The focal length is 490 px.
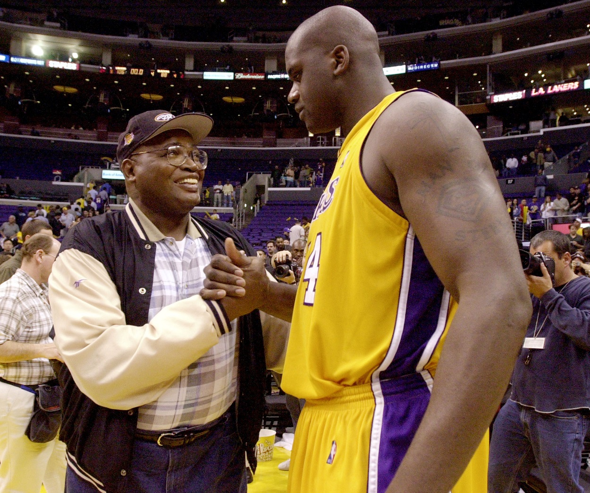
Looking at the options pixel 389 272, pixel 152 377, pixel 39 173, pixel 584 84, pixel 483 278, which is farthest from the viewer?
pixel 39 173

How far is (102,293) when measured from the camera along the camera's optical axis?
60.4 inches

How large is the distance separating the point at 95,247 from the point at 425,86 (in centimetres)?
2451

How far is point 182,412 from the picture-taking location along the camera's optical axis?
1640 millimetres

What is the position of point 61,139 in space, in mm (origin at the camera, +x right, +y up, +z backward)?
(-11643, 5310, -24219)

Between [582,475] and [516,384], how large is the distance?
1.66 metres

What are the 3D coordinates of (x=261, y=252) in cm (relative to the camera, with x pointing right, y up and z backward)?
(-45, -8, -650)

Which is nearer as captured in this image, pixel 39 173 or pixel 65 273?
pixel 65 273

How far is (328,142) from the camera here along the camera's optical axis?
24.1 metres

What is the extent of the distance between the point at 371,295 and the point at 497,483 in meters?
2.89

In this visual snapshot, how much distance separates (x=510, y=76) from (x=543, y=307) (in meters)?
23.2

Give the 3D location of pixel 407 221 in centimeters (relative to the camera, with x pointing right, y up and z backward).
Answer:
(23, 5, -100)

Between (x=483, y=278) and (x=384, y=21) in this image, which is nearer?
(x=483, y=278)

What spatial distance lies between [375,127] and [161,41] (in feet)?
84.5

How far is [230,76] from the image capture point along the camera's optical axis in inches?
948

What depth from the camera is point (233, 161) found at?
85.4 ft

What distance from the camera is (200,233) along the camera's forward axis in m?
2.02

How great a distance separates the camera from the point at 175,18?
89.0 ft

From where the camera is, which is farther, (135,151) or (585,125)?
(585,125)

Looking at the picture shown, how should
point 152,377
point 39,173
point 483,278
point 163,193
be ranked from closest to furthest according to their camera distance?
point 483,278 → point 152,377 → point 163,193 → point 39,173

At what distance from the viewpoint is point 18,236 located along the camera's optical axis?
535 inches

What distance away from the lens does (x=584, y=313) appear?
9.71 ft

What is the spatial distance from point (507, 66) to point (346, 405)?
2450 cm
